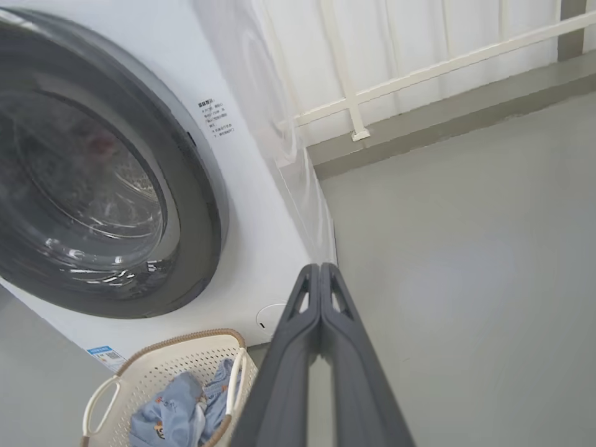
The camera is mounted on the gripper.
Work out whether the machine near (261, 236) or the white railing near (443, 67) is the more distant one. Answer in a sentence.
The farther one is the white railing.
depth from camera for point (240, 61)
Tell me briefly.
43.5 centimetres.
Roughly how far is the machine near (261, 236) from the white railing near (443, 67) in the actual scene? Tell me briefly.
About 100.2 centimetres, straight-line.
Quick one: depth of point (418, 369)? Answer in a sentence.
That's 50.5 centimetres.
